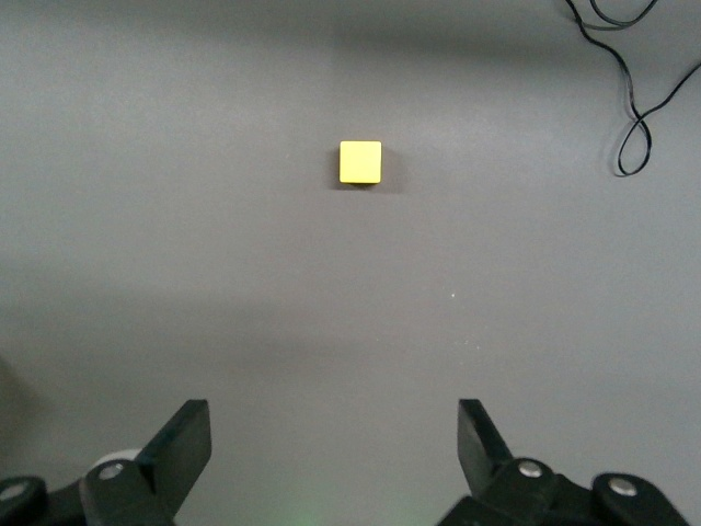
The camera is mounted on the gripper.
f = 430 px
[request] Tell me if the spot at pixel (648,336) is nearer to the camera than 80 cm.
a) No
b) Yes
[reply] b
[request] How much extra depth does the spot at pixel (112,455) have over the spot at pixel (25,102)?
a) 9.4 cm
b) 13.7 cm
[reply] a
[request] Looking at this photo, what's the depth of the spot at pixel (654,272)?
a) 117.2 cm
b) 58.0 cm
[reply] b
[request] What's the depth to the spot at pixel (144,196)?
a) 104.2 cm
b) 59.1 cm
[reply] b
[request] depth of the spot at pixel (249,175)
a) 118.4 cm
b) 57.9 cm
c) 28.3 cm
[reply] b
